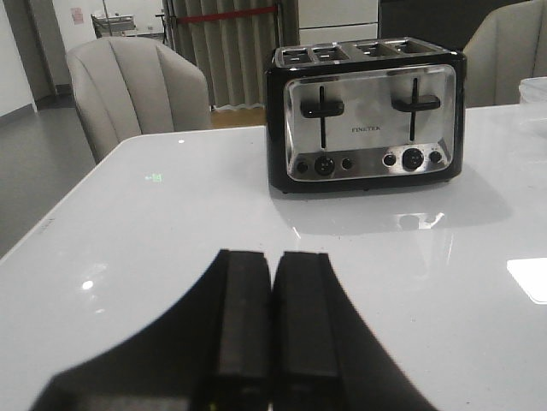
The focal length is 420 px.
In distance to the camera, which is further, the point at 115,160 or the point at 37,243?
the point at 115,160

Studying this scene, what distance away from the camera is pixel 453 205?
52.5cm

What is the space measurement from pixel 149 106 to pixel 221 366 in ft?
5.325

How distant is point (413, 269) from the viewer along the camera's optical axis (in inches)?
16.32

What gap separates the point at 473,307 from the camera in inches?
14.19

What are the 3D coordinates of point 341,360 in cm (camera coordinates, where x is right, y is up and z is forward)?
(1.2, -3.0, 7.4)

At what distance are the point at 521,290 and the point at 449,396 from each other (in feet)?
0.466

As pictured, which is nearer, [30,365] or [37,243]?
[30,365]

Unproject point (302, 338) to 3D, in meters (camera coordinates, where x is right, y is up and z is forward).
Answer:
(0.005, -0.029, 0.079)

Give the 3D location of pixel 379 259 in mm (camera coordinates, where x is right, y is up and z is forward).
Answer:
(108, -75, 434)

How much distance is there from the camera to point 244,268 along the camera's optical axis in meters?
0.106

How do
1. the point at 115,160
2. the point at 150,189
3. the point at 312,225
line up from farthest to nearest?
1. the point at 115,160
2. the point at 150,189
3. the point at 312,225

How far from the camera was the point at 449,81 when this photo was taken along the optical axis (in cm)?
51.5

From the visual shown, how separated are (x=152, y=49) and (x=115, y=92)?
235mm

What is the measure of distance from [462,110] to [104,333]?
0.478 meters

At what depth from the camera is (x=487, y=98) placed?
1.674m

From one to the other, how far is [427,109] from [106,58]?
4.195ft

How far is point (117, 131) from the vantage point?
4.915ft

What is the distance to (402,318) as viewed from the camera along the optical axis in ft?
1.169

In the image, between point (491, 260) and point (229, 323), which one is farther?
point (491, 260)

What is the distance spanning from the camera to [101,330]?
372 millimetres

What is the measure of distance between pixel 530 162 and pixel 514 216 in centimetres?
18.2

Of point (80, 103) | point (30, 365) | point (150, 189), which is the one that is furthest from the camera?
point (80, 103)
